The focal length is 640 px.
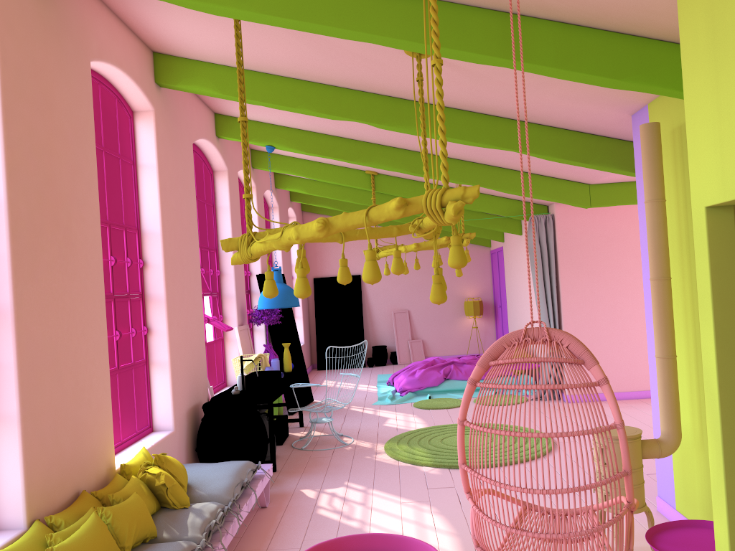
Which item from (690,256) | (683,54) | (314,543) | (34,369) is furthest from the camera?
(314,543)

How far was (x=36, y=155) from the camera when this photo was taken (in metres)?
3.70

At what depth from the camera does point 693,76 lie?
8.82ft

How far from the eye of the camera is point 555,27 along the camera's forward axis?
11.9 feet

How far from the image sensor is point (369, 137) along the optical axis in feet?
24.5

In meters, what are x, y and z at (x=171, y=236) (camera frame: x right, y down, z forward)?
(-1.83, -0.43, 5.95)

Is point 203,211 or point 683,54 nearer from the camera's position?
point 683,54

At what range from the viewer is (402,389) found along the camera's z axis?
35.3ft

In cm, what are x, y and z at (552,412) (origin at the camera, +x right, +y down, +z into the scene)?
(252, 178, 870)

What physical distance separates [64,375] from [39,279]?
0.62 meters

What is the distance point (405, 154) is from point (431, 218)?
471 centimetres

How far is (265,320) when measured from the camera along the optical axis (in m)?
8.40

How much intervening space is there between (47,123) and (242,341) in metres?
4.76

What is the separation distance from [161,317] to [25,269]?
2.23 meters

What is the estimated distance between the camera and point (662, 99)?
14.4 feet

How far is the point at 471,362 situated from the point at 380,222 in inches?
326

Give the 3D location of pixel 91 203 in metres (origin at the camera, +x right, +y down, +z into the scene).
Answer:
(-1.89, -0.54, 4.35)

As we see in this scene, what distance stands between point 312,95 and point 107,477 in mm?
3544

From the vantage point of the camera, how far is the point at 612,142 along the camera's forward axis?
221 inches

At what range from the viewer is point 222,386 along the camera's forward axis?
8.06 metres

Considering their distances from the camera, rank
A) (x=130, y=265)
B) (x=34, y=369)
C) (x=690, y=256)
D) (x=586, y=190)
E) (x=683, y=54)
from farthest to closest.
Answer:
(x=586, y=190) > (x=130, y=265) > (x=690, y=256) > (x=34, y=369) > (x=683, y=54)

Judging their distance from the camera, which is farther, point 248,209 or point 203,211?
point 203,211
